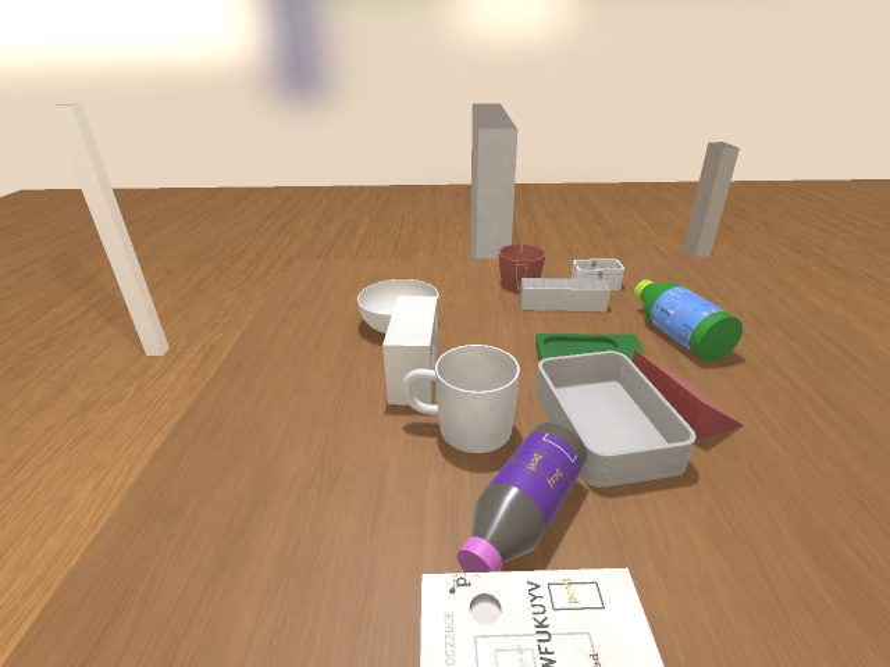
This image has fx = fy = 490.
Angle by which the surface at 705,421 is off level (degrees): 90°
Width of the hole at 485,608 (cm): 2 cm
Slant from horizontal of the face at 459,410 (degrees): 88°
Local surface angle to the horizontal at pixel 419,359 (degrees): 90°
